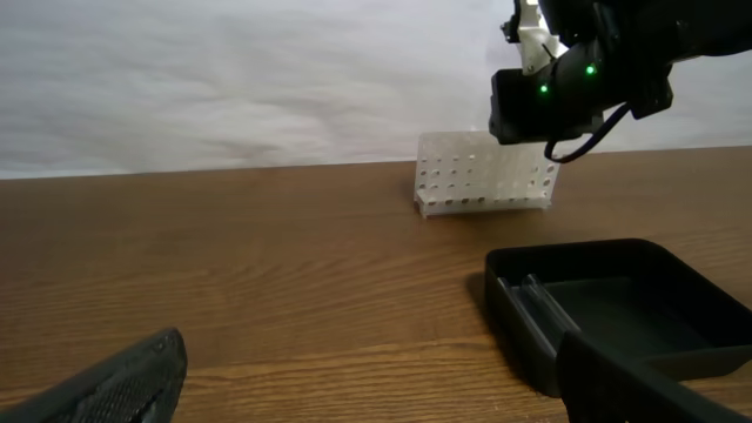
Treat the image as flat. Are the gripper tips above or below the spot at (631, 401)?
Above
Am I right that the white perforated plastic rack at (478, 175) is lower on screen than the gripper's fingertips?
No
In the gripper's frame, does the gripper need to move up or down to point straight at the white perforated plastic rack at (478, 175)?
Down
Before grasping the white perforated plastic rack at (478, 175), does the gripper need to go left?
No
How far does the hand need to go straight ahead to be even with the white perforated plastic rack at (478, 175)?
Approximately 14.8 inches
